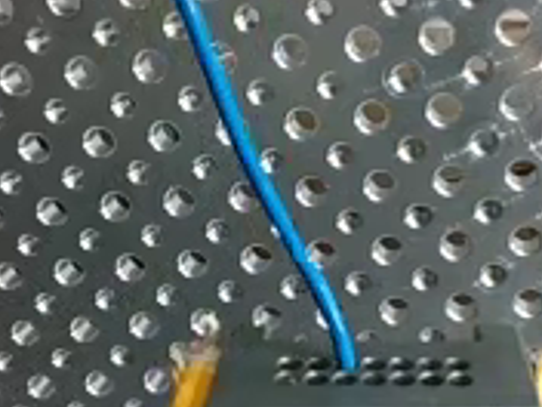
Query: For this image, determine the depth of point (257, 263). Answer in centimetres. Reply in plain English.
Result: From where the picture was taken, point (257, 263) is about 28.3 cm away.
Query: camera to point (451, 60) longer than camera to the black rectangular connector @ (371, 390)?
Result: yes
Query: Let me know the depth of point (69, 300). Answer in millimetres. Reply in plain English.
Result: Along the camera's viewing axis, point (69, 300) is 298 mm out.
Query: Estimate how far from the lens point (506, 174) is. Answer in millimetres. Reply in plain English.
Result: Along the camera's viewing axis, point (506, 174) is 255 mm out.
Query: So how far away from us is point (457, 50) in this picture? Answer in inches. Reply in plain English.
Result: Point (457, 50) sits 9.7 in from the camera.
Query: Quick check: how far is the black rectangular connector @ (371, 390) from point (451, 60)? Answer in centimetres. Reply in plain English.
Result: A straight line from the black rectangular connector @ (371, 390) to point (451, 60) would be 15.0 cm long.
